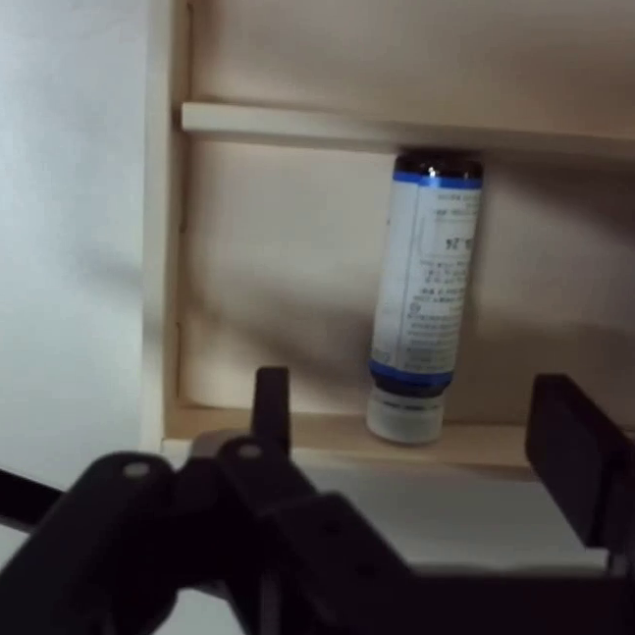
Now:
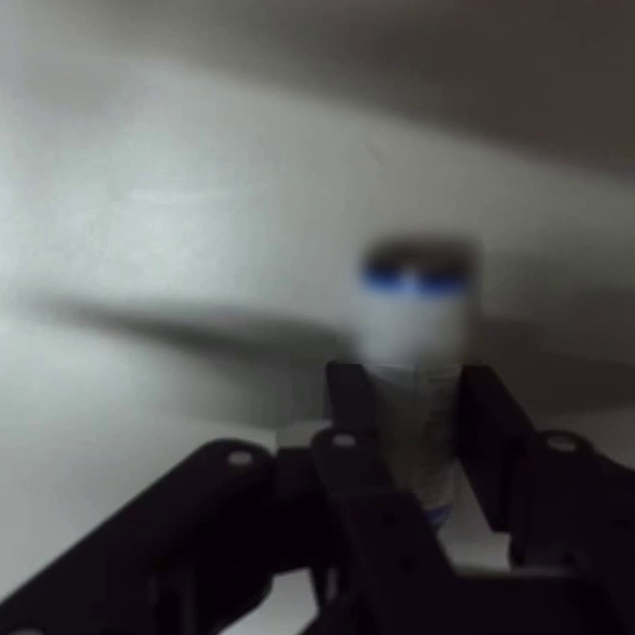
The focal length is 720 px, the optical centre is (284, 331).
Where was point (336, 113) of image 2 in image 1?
out of view
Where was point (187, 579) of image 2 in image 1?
on the gripper
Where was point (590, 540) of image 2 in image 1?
on the gripper
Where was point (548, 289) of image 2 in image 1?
out of view
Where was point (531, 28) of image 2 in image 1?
out of view
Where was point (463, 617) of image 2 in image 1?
on the gripper
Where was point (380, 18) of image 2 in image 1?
out of view
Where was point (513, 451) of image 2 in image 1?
on the gripper
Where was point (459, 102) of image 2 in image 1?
out of view
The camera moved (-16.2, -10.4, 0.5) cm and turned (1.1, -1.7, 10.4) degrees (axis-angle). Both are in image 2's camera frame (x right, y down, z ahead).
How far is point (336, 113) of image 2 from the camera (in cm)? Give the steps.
Same point in image 1: out of view, so can't triangulate
Depth by eye ≈ 16.5 cm
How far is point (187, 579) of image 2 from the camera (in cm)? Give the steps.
Same point in image 1: it moves with the camera, so can't triangulate
Depth by eye ≈ 10.2 cm
